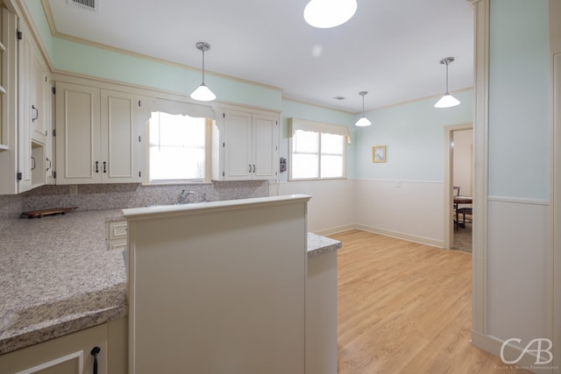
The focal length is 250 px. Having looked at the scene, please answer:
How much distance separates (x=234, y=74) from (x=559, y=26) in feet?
10.1

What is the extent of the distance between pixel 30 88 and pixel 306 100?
3918 millimetres

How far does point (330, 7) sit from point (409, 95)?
12.3ft

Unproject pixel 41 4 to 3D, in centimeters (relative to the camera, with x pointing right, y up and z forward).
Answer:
(-192, 147, 203)

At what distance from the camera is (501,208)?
6.03ft

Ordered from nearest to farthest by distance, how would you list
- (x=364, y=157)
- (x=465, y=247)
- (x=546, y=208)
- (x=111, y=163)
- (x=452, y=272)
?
(x=546, y=208), (x=111, y=163), (x=452, y=272), (x=465, y=247), (x=364, y=157)

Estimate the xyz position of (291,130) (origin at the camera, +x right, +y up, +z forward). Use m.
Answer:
(0.20, 1.03, 4.62)

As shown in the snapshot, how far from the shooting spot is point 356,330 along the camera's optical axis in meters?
2.17

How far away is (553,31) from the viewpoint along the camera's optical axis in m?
1.57

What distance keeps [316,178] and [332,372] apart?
3848 mm

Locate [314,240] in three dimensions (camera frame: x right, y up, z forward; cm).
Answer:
(21, -34, 159)

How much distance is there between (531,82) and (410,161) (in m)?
3.26

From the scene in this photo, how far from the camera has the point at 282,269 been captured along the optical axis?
4.10 ft

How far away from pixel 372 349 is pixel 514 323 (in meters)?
1.00

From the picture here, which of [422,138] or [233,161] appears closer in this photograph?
[233,161]

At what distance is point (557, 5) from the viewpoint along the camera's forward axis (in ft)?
5.10

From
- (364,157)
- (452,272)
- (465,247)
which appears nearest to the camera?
(452,272)

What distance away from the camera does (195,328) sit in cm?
99

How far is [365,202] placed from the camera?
5637 millimetres

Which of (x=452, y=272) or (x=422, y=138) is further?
(x=422, y=138)

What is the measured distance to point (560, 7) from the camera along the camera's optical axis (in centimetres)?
155

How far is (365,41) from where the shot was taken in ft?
8.59

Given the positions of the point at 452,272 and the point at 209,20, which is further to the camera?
the point at 452,272
